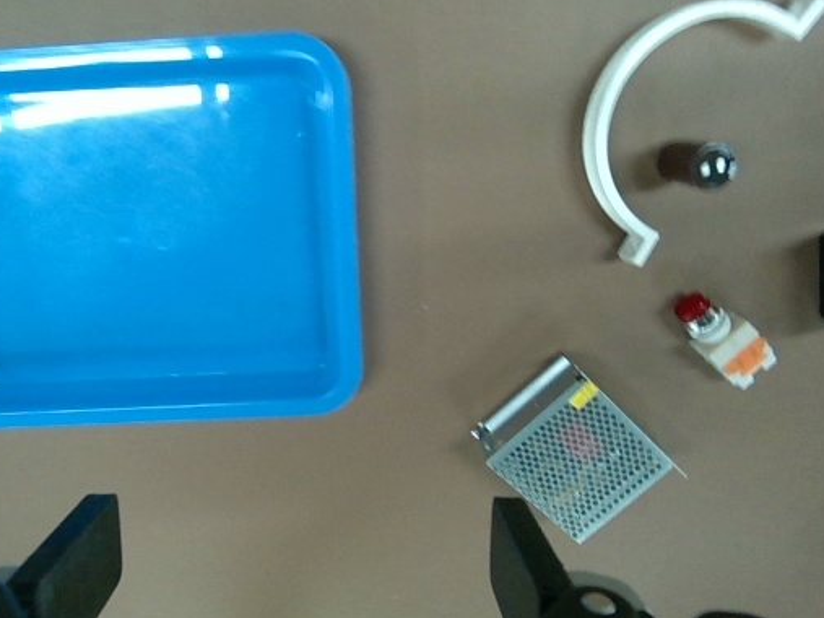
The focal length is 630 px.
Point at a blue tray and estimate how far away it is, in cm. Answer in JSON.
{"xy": [348, 221], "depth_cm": 42.7}
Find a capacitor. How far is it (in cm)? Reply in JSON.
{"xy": [698, 166], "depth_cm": 40.1}
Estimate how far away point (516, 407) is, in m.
0.493
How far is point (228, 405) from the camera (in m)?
0.468
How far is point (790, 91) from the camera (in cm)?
43.4
